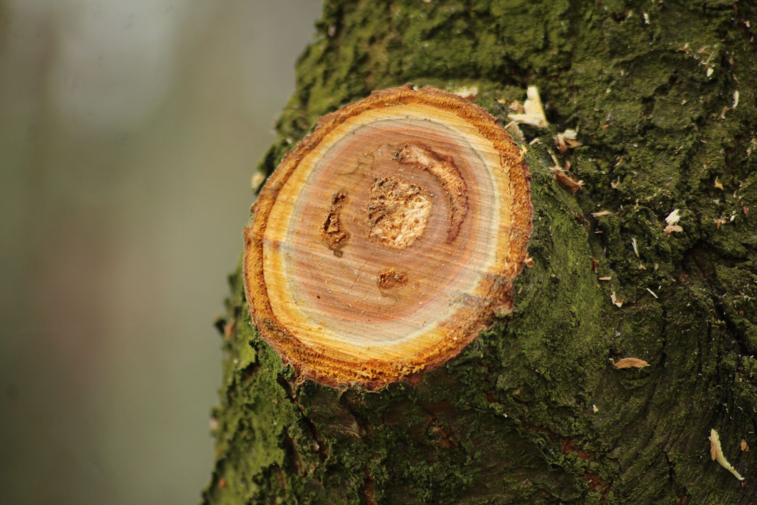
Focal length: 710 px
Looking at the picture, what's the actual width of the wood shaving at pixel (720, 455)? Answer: 0.4 centimeters.
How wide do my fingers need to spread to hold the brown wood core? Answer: 9.6 centimeters.
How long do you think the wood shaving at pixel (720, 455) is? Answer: 1.9 centimeters.
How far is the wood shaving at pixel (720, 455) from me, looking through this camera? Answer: 22.9 centimeters.
